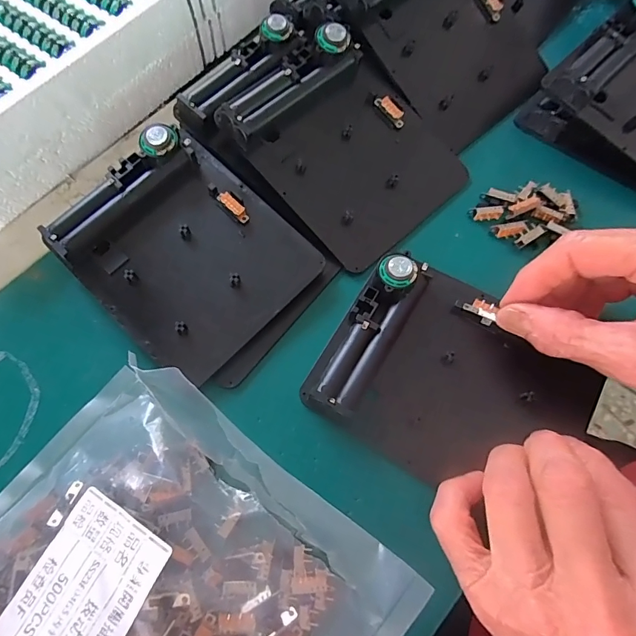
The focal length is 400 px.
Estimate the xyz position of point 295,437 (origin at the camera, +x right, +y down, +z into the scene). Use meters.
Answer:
(-0.013, 0.064, 0.209)

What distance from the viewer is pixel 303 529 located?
0.18m

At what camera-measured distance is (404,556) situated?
0.18 m

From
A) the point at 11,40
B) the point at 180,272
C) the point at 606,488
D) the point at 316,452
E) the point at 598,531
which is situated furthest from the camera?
the point at 11,40

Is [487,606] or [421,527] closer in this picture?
[487,606]

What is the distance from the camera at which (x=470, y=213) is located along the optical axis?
0.889 ft

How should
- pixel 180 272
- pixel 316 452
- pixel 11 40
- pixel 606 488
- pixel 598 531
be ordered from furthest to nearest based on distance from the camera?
1. pixel 11 40
2. pixel 180 272
3. pixel 316 452
4. pixel 606 488
5. pixel 598 531

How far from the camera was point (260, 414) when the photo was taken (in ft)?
0.69

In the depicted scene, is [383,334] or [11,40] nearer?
[383,334]

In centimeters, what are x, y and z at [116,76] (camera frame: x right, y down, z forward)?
(-13.6, -16.0, 26.5)

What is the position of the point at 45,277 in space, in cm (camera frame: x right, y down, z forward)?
(-16.9, -2.5, 23.1)

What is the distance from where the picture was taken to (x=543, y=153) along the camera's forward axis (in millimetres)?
303

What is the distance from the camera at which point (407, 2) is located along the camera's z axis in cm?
29.4

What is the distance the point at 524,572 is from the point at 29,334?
0.880 ft

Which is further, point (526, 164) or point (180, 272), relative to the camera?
point (526, 164)

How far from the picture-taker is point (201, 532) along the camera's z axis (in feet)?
0.59

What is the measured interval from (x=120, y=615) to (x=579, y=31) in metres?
0.48

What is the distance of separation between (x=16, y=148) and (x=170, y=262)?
0.12m

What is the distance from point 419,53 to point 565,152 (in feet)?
0.39

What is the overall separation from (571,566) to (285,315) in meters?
0.17

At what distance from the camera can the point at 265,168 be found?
0.25 meters

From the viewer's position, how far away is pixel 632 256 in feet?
0.60

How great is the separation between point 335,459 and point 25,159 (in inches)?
10.27
